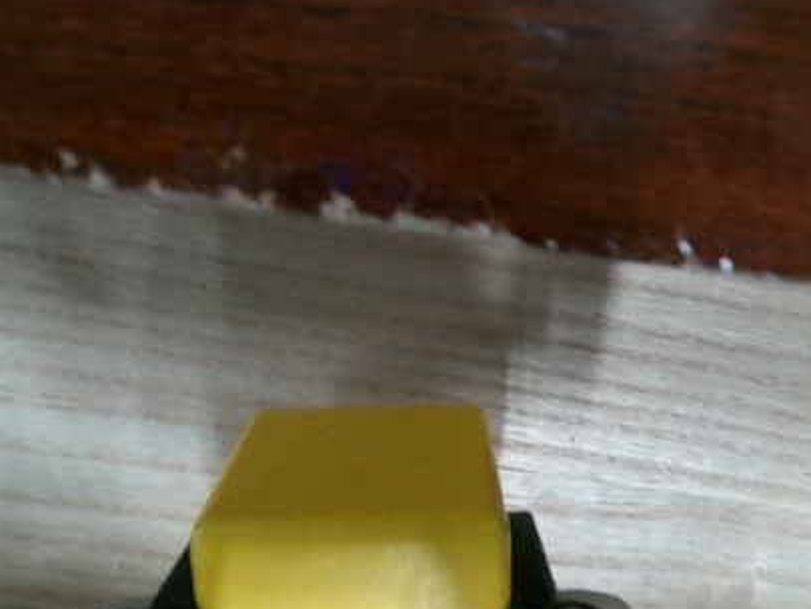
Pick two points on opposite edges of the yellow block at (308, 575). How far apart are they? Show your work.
True span ≈ 4.9 cm
Opposite edges: (193, 575), (509, 575)
Span in pixels = 509 - 193 = 316 px
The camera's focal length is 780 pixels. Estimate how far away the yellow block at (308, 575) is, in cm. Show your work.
Depth = focal length * true span / span in pixels = 780 * 4.9 / 316 = 12.1 cm
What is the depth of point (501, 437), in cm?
18.2
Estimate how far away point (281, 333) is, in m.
0.18
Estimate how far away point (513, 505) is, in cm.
18.5
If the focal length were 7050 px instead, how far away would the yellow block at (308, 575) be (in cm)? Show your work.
Depth = focal length * true span / span in pixels = 7050 * 4.9 / 316 = 109.3 cm
